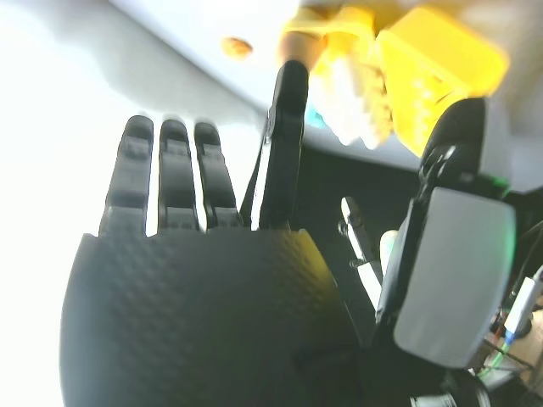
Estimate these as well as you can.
The range from the camera to the point at <37, 83> is thirty-two centimetres.
Relative to the camera, the point at <26, 83> sits at a depth of thirty-two centimetres.
In this image, the depth of the point at <493, 80> is roughly twenty centimetres.
The camera is separated from the point at <103, 19> by thirty-five centimetres.
A straight line from the point at <26, 83> to the point at <493, 80> would be forty-nine centimetres long.
The estimated distance from the point at <103, 19> to the point at <226, 92> is twenty-two centimetres.
The Euclidean distance from the point at <37, 83> to the point at <254, 74> measures twenty-nine centimetres.
